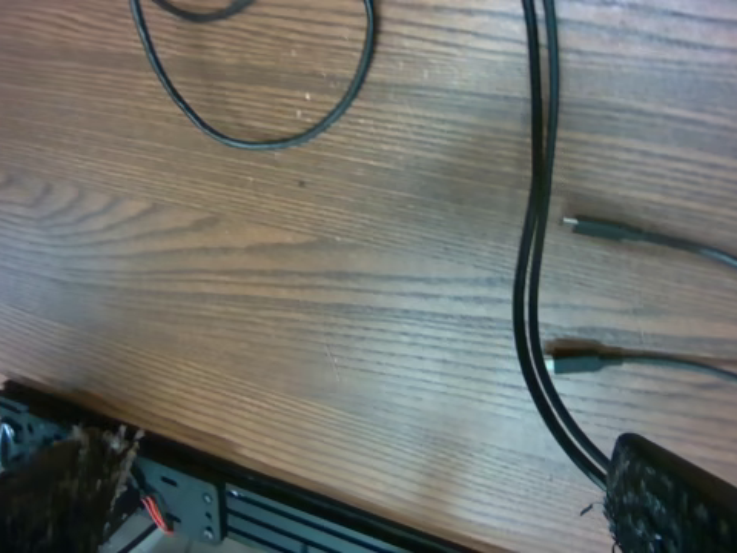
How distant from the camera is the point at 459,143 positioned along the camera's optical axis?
0.248m

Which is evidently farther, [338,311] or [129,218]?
[129,218]

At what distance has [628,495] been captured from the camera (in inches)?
3.50

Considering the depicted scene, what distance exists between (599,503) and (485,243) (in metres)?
0.175

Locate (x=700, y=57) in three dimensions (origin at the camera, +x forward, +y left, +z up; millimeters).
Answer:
(203, -137, 90)

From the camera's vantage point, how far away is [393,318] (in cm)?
29.9

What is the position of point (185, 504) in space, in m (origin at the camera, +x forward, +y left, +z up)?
(0.397, 0.147, -0.182)

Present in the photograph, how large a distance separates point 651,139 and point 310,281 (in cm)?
19.6

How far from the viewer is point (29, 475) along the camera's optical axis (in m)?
0.071

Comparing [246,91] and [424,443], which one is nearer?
[246,91]

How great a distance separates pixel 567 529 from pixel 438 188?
0.753 ft

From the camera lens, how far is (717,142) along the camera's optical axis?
0.211m

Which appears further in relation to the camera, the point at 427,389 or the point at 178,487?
the point at 178,487

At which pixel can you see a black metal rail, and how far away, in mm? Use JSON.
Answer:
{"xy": [264, 495], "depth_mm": 375}

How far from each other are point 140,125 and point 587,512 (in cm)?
36.5

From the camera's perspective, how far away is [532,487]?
31.0 centimetres

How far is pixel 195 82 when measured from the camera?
285mm

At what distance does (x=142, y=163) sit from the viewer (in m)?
0.319
